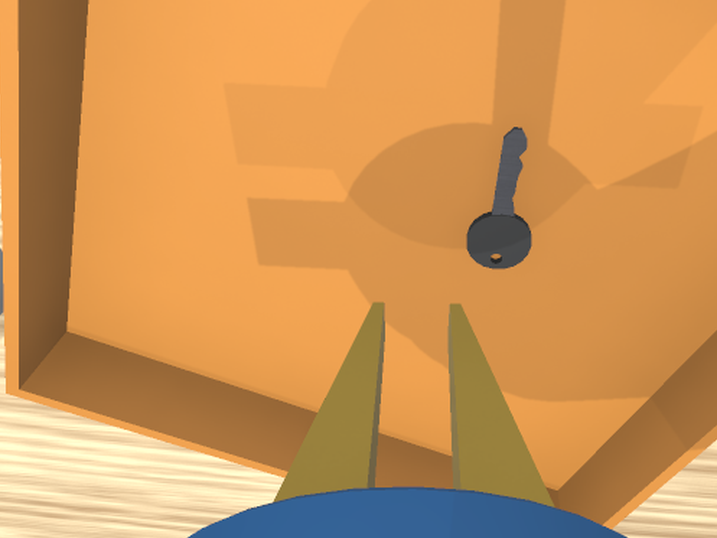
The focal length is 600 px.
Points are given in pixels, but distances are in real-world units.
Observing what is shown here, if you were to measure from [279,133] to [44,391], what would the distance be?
0.432 ft

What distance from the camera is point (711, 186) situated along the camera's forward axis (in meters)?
0.170

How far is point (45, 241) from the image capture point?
200 mm

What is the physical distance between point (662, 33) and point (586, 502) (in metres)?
0.185

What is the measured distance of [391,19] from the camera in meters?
0.158

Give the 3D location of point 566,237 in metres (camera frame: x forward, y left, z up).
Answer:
(0.188, -0.068, 0.010)

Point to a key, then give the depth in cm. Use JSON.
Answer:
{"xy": [502, 219], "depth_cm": 18.5}

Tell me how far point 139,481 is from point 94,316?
115mm

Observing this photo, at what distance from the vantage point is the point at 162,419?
234 mm

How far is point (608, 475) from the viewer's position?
23.3 centimetres

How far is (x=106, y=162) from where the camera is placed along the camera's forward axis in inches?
7.85

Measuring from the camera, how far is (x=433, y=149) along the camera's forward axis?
6.99 inches

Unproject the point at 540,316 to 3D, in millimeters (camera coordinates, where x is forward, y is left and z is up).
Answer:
(209, -66, -17)

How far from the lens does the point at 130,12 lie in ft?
0.554

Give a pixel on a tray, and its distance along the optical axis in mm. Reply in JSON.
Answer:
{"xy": [371, 108], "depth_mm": 173}
